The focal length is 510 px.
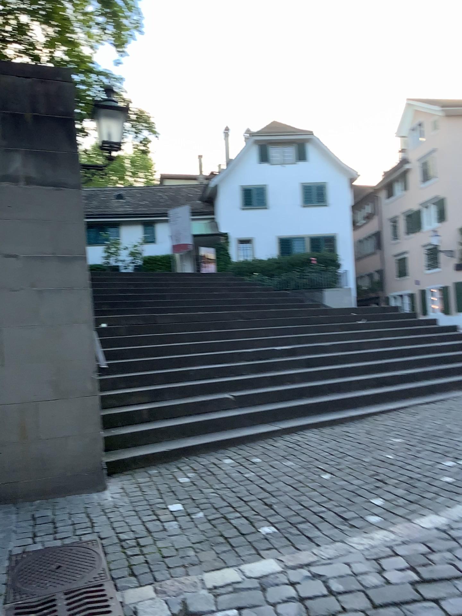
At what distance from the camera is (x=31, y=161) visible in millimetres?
4160

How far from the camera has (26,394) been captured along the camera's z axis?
157 inches

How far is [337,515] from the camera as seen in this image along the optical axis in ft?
11.1

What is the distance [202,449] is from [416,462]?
74.2 inches

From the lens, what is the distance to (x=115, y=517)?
348 cm

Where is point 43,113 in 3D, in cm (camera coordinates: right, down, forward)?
(-154, -155, 422)

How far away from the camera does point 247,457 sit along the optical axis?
15.0ft

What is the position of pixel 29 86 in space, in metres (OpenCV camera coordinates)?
(-1.64, -1.75, 4.18)

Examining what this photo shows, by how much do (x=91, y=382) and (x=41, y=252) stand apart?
112cm

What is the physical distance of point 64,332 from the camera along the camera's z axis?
4125 mm

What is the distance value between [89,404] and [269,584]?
214cm

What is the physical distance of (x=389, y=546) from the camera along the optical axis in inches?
114

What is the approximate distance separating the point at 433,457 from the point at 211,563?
7.43 ft

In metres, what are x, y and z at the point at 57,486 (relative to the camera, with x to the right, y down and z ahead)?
(-1.34, 1.43, 3.96)

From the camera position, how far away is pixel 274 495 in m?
3.76

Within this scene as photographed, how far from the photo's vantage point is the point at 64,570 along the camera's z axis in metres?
2.78

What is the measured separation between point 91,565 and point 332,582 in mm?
1306
